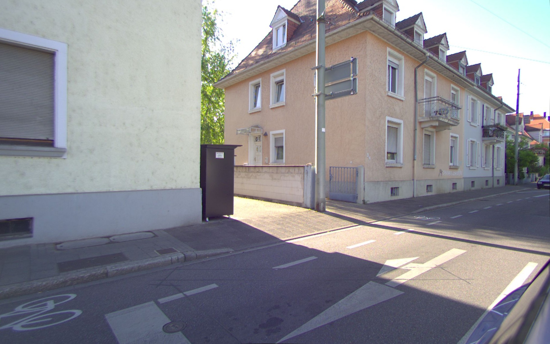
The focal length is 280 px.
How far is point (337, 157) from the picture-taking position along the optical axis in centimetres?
1323

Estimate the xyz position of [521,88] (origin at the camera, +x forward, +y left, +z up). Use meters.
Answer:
(30.73, -27.06, 8.32)

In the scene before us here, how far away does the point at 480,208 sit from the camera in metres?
11.4

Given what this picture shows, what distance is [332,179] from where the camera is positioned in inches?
529

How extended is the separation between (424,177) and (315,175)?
9238 millimetres

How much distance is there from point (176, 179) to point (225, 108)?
1484 cm

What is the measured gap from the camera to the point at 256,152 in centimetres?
1863

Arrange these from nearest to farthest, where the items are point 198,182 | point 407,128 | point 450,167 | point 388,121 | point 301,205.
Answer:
point 198,182
point 301,205
point 388,121
point 407,128
point 450,167

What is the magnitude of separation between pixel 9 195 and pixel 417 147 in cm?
1594

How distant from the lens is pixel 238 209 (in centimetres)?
944

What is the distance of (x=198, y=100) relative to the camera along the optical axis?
719cm

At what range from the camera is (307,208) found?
9667mm

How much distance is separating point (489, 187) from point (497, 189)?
2232 millimetres

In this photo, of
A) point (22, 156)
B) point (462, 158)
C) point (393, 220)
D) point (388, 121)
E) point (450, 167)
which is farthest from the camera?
point (462, 158)

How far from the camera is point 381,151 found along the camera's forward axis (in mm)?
12930

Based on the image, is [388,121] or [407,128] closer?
[388,121]

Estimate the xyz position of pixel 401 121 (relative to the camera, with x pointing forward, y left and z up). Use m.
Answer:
(14.24, -6.54, 2.29)

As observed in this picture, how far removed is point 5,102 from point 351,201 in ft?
36.1

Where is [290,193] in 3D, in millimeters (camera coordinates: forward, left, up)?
(10703, -708, -896)

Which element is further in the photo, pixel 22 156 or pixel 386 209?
pixel 386 209

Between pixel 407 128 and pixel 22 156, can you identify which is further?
pixel 407 128

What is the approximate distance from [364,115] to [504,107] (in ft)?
79.7

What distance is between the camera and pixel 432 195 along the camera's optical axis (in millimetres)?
15270
